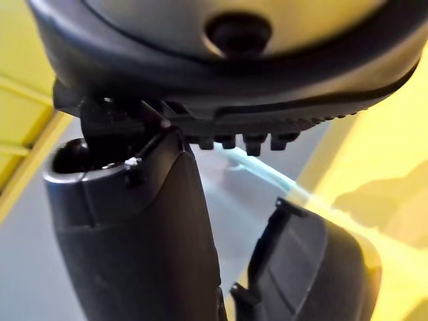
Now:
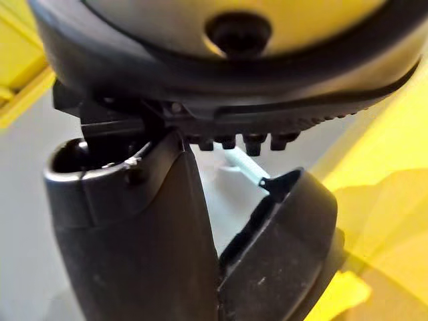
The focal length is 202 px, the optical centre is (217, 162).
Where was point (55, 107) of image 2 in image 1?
on the gripper
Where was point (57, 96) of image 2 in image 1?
on the gripper
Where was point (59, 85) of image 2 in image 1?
on the gripper
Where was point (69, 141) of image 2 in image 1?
on the gripper
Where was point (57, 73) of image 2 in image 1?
on the gripper
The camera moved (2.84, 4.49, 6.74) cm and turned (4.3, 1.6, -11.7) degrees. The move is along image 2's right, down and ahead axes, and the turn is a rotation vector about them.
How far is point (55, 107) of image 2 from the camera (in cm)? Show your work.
Same point in image 1: it moves with the camera, so can't triangulate
Depth ≈ 6.8 cm
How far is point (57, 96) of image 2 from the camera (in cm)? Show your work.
Same point in image 1: it moves with the camera, so can't triangulate
Depth ≈ 6.5 cm
